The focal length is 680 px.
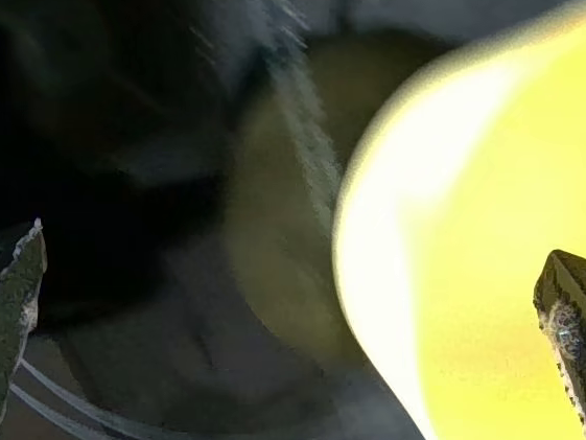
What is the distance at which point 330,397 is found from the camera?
193 millimetres

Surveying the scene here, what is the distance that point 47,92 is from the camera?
0.14 metres

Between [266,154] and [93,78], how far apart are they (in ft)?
0.15

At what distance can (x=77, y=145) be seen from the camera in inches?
5.71

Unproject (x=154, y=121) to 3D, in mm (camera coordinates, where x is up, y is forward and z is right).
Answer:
(22, 153, -32)

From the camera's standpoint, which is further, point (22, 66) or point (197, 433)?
point (197, 433)

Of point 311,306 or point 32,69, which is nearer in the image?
point 32,69

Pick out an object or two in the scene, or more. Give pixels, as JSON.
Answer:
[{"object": "yellow bowl", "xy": [566, 238]}]

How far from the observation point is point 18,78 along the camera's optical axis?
0.14 meters

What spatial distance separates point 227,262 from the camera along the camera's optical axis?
0.553 ft

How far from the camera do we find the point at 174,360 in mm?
167

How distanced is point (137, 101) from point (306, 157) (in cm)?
4.6

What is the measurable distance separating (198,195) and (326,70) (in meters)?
0.04

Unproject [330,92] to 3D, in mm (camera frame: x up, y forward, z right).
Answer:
(31, 173, 8)

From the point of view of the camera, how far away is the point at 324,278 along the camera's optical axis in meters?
0.18

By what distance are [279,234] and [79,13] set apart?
70mm

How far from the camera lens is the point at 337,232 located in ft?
0.60
